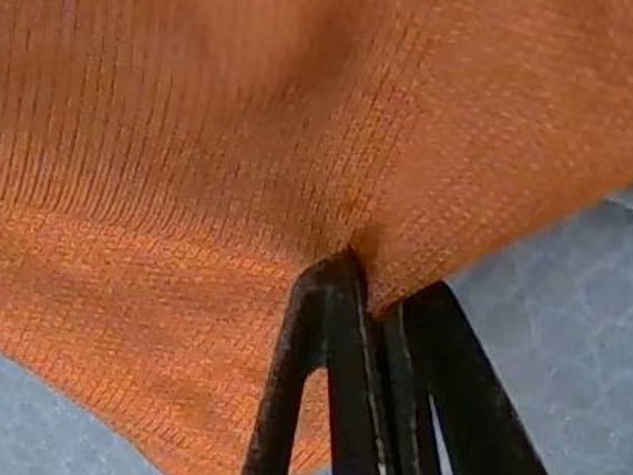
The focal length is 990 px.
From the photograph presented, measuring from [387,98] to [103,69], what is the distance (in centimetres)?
3.6

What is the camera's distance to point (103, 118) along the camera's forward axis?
131 mm

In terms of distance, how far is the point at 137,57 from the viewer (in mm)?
125

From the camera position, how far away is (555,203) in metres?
0.125

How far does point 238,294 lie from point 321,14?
4.5cm

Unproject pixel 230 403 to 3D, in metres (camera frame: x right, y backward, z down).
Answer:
(-0.014, -0.158, 0.027)

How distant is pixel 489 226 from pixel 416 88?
0.065 ft

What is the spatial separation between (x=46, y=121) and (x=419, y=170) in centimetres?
5.0

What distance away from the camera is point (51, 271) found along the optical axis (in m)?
0.156

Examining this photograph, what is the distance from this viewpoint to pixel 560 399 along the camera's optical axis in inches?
5.50

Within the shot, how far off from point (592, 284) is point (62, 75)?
0.250ft

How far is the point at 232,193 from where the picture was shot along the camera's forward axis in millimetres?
133

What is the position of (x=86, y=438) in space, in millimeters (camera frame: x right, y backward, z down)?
(-49, -206, 43)

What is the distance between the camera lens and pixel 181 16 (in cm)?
12.2

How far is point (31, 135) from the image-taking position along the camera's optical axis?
133mm

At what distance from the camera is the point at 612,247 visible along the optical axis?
0.134 meters

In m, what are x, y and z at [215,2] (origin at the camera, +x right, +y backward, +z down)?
(-0.012, -0.121, -0.029)
